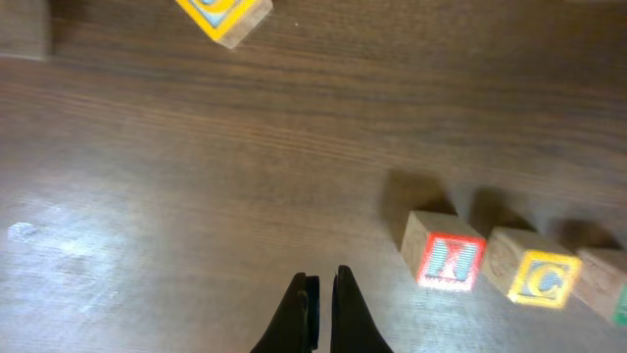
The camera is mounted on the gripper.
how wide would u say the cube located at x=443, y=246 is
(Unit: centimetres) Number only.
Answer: 4.0
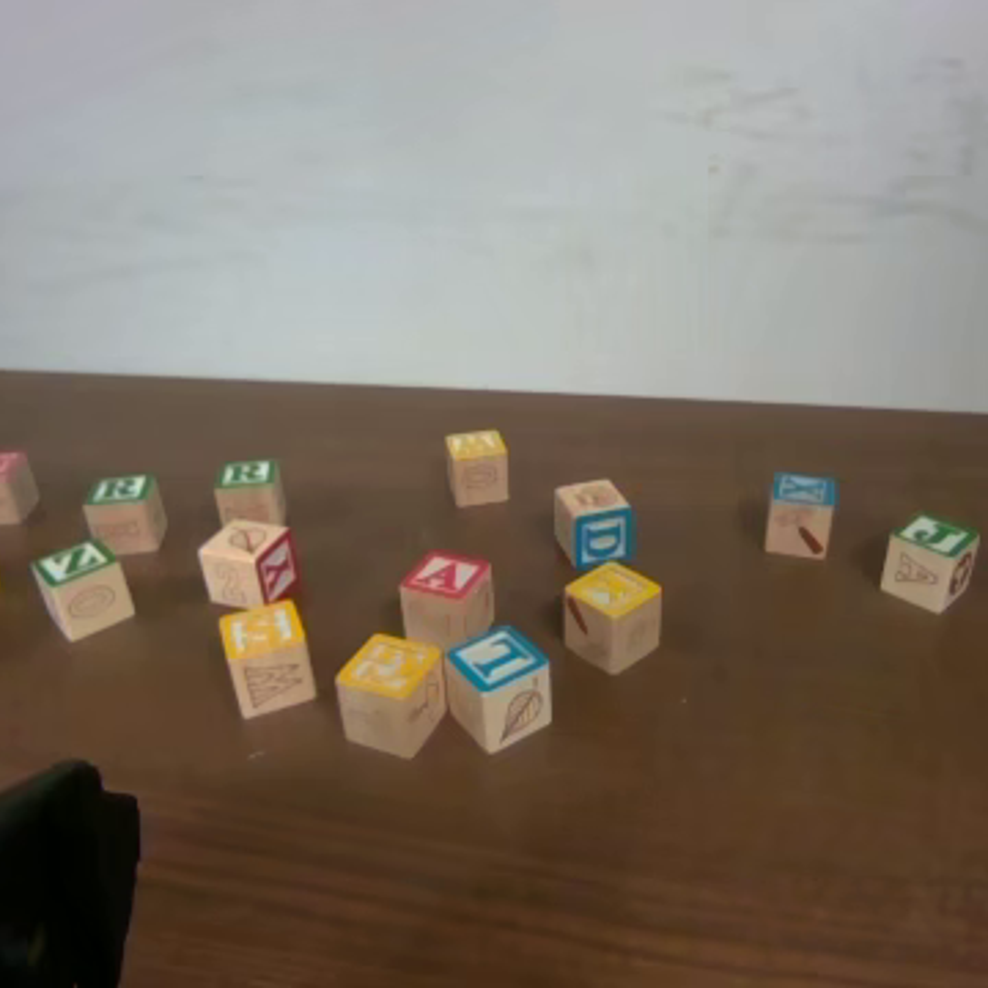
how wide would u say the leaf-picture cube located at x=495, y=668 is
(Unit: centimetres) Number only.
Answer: 4.2
